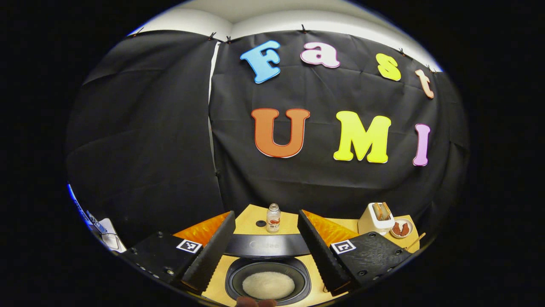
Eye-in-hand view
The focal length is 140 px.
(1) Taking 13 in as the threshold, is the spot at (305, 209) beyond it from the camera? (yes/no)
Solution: Yes.
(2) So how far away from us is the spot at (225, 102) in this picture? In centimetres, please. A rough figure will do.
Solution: ~72 cm.
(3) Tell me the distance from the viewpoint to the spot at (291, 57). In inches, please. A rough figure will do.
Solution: ~22 in.
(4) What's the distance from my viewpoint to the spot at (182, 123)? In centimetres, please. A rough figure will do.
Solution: ~59 cm.
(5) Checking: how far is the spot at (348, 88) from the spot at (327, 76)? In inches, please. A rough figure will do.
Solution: ~5 in.
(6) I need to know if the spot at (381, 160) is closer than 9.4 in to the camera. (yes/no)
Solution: No.
